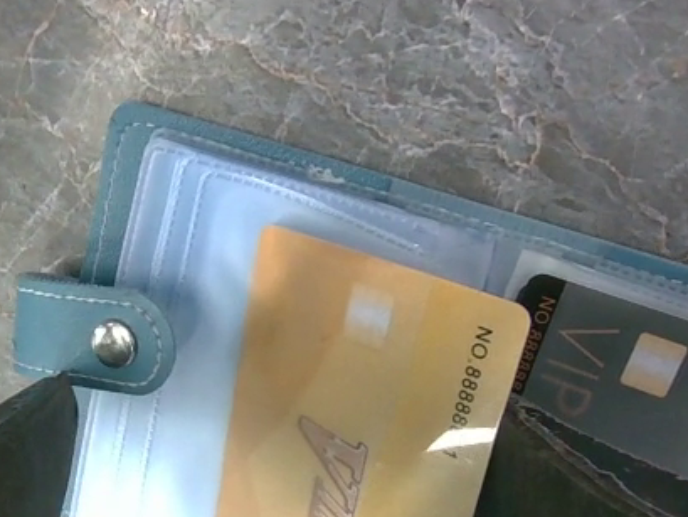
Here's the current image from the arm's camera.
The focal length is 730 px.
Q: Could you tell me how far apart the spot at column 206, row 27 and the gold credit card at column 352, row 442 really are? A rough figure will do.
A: 3 inches.
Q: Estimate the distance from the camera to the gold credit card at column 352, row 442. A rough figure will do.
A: 5 inches.
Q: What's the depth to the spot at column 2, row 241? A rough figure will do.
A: 6 inches.
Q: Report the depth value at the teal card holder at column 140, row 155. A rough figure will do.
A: 6 inches.
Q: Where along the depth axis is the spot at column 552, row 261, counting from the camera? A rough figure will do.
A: 6 inches.
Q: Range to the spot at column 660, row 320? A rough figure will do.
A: 6 inches.
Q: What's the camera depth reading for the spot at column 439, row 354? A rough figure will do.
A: 5 inches.
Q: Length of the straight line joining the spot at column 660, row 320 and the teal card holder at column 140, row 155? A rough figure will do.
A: 4 inches.
